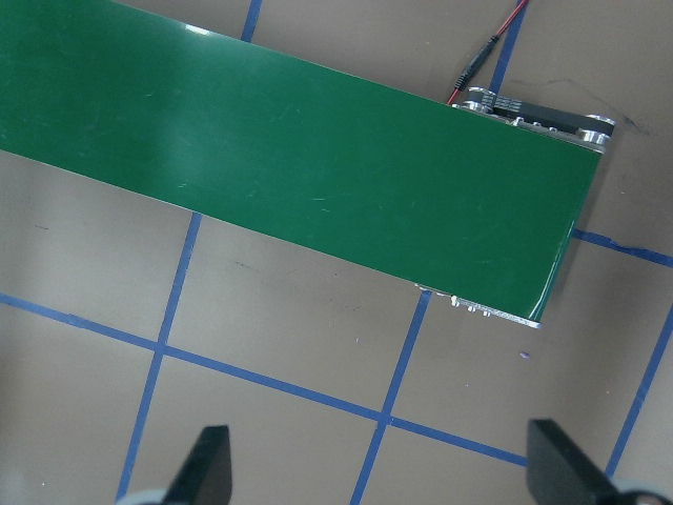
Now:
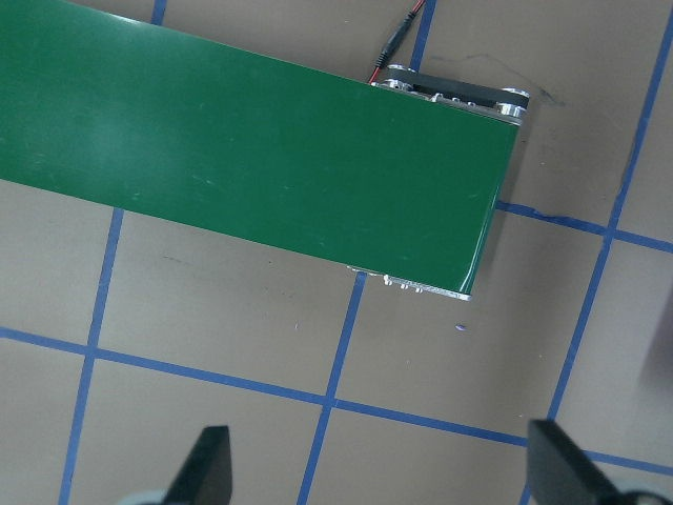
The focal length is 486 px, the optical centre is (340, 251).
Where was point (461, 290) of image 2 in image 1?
[530, 317]
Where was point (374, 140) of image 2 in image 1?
[452, 161]
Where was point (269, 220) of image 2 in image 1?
[342, 234]
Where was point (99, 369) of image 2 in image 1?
[166, 366]
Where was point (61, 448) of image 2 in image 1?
[125, 438]
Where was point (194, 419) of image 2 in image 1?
[251, 422]
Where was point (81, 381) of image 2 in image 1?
[149, 375]
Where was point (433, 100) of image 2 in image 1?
[514, 124]
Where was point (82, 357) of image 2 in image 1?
[152, 352]
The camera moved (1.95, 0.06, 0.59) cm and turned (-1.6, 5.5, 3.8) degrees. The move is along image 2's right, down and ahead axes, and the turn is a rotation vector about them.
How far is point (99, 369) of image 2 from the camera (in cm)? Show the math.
Same point in image 1: (166, 366)
Lens distortion: small
With the camera's turn undone = (166, 366) rotated by (1.6, -5.5, -3.8) degrees = (121, 369)
Shift in x = 121 - 99 = 22 px
Pixels from centre = 121 - 340 = -219 px
Depth = (focal length × move right - pixels from centre × move ahead) / shift = (486 × 1.95 - (-219) × 0.59) / 22 = (947.7 - (-129.21)) / 22 = 1076.91 / 22 = 49.0 cm
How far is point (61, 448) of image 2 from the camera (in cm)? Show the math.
Same point in image 1: (125, 438)
Lens distortion: small
With the camera's turn undone = (125, 438) rotated by (1.6, -5.5, -3.8) degrees = (83, 447)
Shift in x = 83 - 61 = 22 px
Pixels from centre = 83 - 340 = -257 px
Depth = (focal length × move right - pixels from centre × move ahead) / shift = (486 × 1.95 - (-257) × 0.59) / 22 = (947.7 - (-151.63)) / 22 = 1099.33 / 22 = 50.0 cm
